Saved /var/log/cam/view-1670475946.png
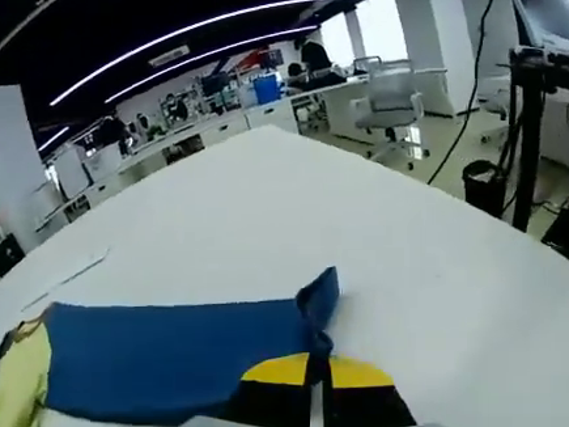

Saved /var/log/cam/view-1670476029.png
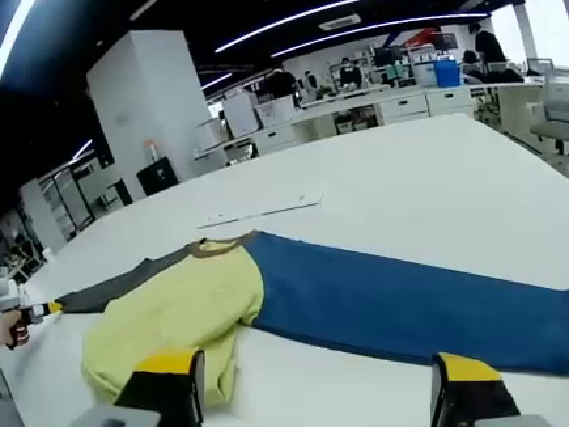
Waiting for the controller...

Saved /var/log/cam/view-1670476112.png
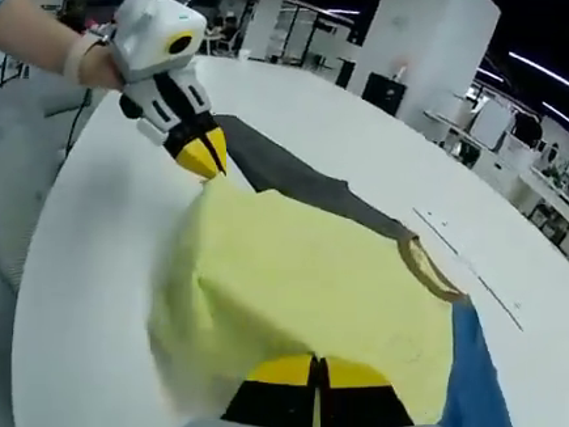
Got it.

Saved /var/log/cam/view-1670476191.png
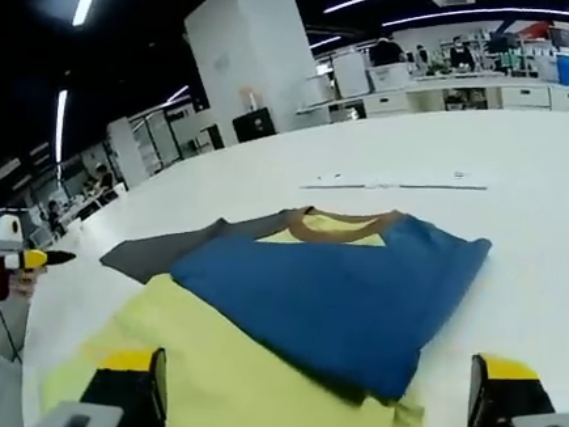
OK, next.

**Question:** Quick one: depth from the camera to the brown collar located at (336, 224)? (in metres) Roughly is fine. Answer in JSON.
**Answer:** {"value_m": 0.3}

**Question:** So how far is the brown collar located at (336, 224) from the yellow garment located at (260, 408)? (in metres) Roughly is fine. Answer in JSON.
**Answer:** {"value_m": 0.2}

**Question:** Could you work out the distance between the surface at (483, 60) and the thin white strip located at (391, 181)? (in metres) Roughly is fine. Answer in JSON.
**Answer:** {"value_m": 5.8}

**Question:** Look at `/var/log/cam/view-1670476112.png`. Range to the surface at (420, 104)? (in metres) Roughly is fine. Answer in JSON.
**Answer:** {"value_m": 2.4}

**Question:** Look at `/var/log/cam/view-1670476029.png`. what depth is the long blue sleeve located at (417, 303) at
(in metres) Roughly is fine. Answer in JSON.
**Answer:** {"value_m": 0.2}

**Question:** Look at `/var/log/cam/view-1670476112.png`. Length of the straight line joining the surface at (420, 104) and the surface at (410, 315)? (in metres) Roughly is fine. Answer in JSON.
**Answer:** {"value_m": 2.8}

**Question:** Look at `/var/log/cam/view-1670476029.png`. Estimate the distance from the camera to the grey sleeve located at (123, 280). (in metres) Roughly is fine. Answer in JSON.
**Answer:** {"value_m": 0.5}

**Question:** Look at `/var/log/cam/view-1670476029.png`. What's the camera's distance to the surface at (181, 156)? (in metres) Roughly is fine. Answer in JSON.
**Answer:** {"value_m": 2.8}

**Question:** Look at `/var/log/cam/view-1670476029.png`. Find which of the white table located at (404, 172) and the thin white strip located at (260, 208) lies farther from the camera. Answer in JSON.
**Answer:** {"value": "thin white strip"}

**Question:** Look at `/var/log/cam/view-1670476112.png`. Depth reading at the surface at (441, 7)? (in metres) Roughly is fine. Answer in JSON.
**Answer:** {"value_m": 1.8}

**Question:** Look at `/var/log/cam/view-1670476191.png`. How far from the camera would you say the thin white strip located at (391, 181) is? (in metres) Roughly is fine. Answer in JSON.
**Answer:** {"value_m": 0.4}

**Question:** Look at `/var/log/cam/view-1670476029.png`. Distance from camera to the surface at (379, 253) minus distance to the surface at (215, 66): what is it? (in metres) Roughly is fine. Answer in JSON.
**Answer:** {"value_m": -4.8}

